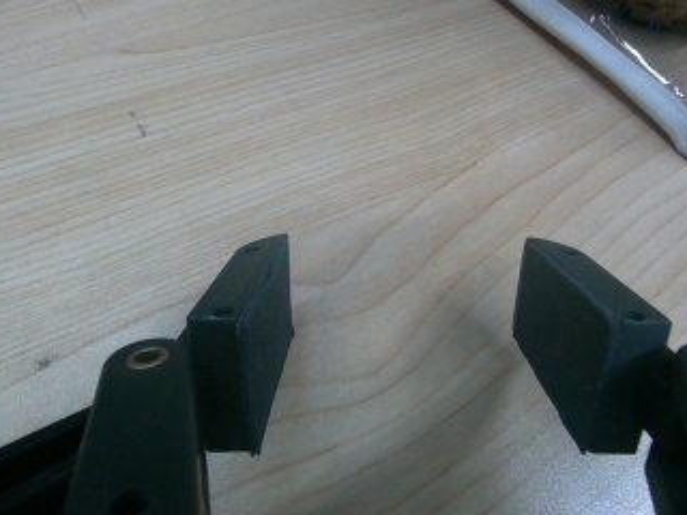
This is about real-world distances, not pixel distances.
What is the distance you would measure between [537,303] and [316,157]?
0.08 metres

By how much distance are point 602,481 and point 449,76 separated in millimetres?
127

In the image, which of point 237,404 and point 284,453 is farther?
point 284,453

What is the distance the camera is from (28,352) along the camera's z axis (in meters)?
0.11

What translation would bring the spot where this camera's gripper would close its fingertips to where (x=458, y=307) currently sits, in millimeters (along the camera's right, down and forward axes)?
(14, 5, 1)

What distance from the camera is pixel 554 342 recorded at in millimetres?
76

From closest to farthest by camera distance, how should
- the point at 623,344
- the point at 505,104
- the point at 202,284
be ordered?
1. the point at 623,344
2. the point at 202,284
3. the point at 505,104

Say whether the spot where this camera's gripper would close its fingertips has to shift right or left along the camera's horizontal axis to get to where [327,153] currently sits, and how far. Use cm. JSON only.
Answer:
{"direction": "left", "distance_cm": 1.9}

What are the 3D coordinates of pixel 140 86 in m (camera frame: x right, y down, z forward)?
(-0.064, -0.054, 0.150)

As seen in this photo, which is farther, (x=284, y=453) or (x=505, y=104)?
(x=505, y=104)

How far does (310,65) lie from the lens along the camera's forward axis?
6.21 inches

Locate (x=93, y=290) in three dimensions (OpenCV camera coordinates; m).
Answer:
(-0.060, 0.008, 0.114)

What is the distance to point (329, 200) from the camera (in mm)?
129

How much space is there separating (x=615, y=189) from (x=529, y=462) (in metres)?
0.09

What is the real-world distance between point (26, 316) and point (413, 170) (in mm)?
104

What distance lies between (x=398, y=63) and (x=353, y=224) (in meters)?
0.07

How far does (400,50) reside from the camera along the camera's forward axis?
0.16 meters

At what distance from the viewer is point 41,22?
6.47 inches

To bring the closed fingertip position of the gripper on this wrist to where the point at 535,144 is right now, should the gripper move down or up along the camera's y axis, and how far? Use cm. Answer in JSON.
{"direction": "up", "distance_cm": 4.3}

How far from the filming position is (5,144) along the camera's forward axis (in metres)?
0.14

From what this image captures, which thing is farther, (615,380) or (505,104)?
(505,104)

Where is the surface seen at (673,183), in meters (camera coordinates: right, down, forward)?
(0.100, -0.023, 0.137)

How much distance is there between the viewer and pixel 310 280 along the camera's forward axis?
0.12m

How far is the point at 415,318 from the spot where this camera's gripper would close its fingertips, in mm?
8

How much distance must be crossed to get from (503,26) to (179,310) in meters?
0.15

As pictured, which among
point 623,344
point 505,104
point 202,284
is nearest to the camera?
point 623,344

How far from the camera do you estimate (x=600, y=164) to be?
5.49 inches
